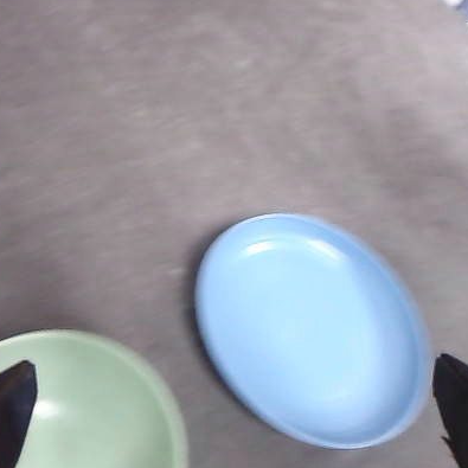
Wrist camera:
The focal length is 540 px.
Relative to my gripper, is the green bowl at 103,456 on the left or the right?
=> left
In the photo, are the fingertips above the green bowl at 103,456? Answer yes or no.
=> yes
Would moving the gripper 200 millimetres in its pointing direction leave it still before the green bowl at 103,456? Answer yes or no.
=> no
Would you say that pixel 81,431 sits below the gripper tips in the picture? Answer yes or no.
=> yes
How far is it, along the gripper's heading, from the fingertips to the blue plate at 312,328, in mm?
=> ~288 millimetres
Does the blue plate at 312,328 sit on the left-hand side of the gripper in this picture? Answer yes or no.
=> no
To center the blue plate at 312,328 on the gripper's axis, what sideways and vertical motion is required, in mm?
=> right by 61 millimetres / down by 151 millimetres
